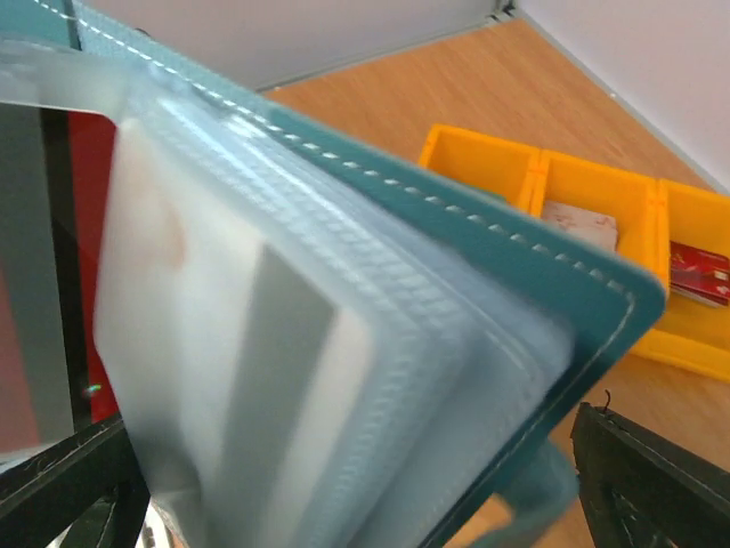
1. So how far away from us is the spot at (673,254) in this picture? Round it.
About 48 cm from the camera.
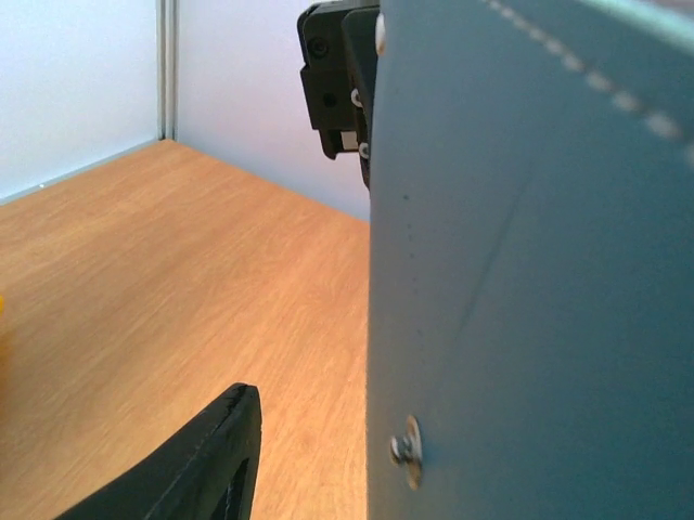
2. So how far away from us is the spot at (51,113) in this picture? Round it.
About 67 cm from the camera.
